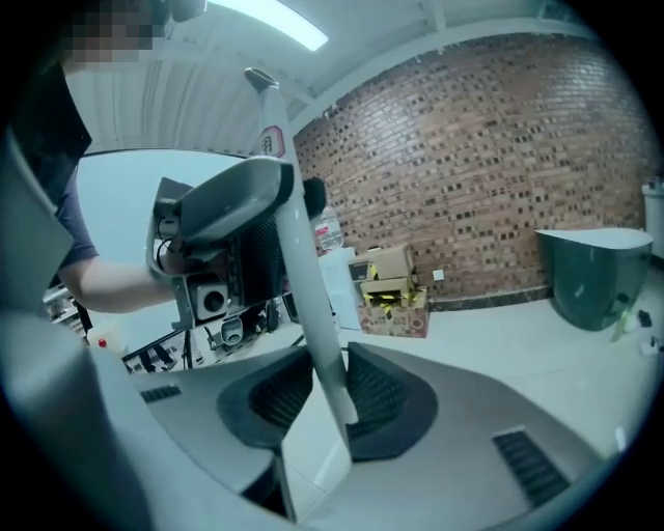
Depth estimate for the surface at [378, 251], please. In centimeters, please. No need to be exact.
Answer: 132 cm
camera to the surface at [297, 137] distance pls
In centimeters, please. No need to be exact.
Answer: 166 cm
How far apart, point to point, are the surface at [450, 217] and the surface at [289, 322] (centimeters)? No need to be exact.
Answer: 229 cm
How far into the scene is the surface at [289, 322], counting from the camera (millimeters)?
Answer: 2157 mm
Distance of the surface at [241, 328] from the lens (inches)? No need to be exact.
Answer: 73 in
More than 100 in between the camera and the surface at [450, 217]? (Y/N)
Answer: N
